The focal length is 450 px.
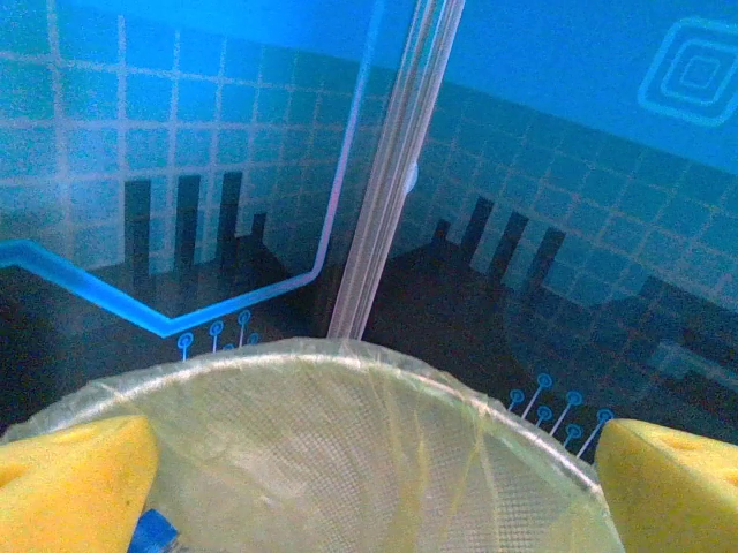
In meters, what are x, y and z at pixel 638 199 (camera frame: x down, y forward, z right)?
(-0.073, 0.429, 0.259)

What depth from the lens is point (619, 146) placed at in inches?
16.79

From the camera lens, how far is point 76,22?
0.824 feet

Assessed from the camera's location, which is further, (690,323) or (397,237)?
(397,237)

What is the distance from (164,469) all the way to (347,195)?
0.393m

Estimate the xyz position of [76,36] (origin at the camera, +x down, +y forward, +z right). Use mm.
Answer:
(-137, 254, -167)

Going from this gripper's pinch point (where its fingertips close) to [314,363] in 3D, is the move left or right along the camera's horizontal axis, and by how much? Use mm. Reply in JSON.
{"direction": "left", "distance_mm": 29}

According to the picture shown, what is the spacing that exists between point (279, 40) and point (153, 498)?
0.335 metres

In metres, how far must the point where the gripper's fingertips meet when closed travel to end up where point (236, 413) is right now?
0.144

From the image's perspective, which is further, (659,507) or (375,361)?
(375,361)

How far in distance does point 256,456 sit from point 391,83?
0.417 metres

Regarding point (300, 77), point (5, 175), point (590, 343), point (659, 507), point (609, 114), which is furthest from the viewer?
point (590, 343)

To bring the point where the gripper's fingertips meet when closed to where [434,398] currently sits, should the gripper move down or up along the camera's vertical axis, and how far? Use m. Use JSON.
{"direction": "down", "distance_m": 0.028}

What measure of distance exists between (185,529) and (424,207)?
43.0 centimetres

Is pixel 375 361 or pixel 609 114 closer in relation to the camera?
pixel 375 361

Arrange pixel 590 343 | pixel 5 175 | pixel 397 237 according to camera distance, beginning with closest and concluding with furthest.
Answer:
pixel 5 175, pixel 590 343, pixel 397 237

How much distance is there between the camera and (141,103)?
0.300 metres

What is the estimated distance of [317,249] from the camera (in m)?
0.546

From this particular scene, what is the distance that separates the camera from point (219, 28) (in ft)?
1.044

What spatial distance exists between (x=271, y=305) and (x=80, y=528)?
0.461 metres

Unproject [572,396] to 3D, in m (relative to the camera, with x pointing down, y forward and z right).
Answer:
(0.140, 0.515, 0.235)

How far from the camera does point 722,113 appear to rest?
0.377 m

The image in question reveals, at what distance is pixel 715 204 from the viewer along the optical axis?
0.395 metres

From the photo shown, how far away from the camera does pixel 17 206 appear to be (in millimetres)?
270

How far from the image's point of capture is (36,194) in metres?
0.275

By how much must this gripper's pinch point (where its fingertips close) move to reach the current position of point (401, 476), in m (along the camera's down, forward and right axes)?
(0.077, 0.156, 0.017)

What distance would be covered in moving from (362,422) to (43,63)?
265 mm
